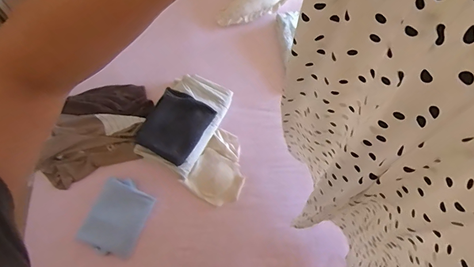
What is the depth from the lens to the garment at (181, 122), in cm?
105.9
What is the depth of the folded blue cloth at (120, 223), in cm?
98.2
